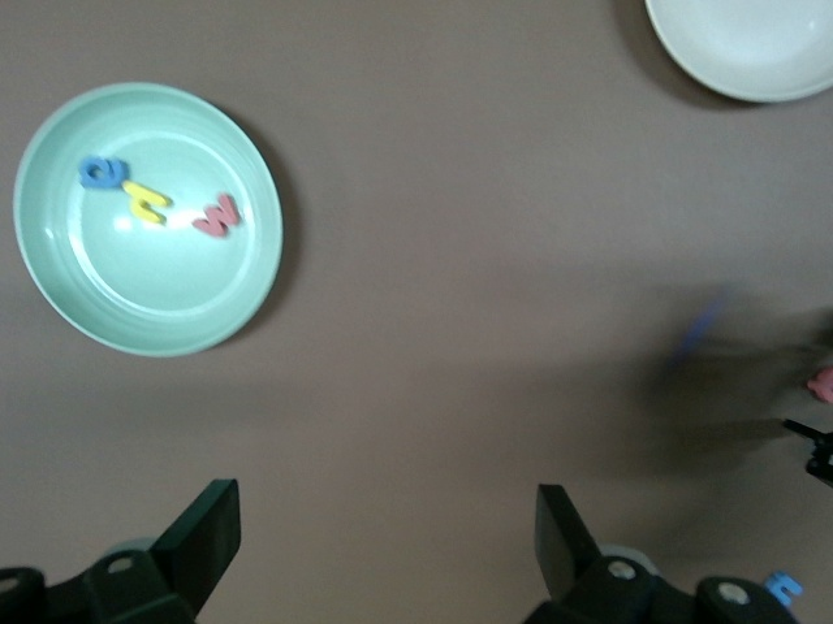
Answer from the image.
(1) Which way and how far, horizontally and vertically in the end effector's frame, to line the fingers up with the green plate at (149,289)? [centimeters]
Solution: 20.7 centimeters left and 6.4 centimeters up
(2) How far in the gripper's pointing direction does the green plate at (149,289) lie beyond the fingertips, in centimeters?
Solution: 24.3 centimeters
